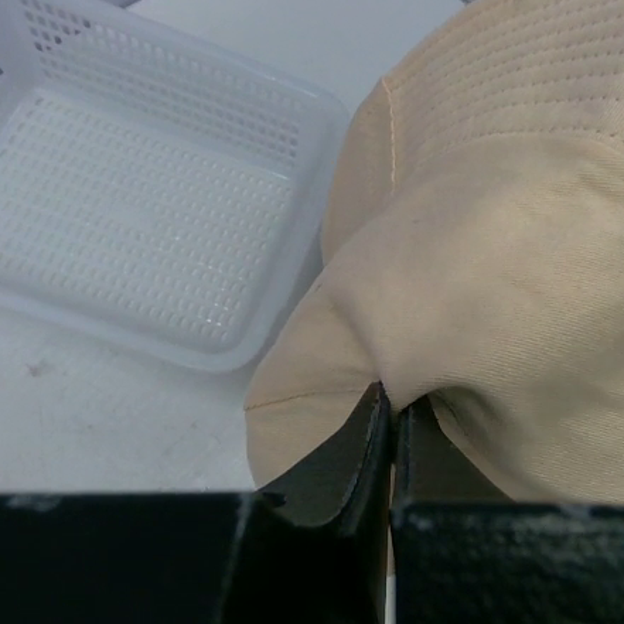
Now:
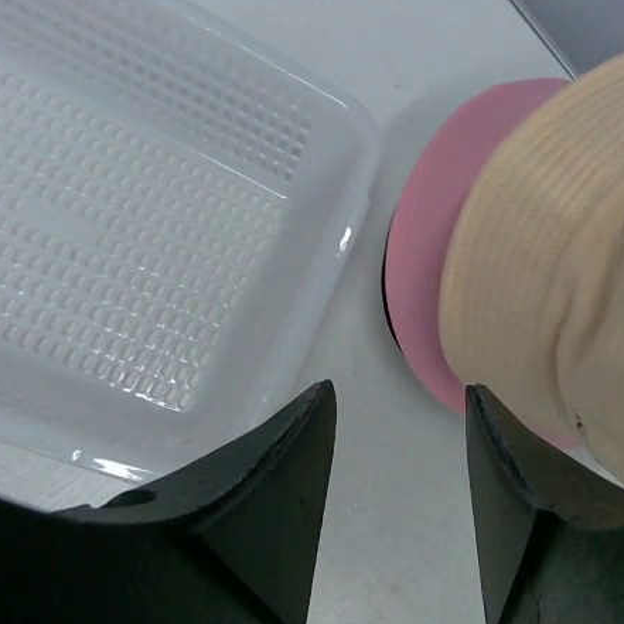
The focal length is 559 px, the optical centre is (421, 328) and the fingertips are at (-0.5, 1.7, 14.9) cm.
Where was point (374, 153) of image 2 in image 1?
[342, 130]
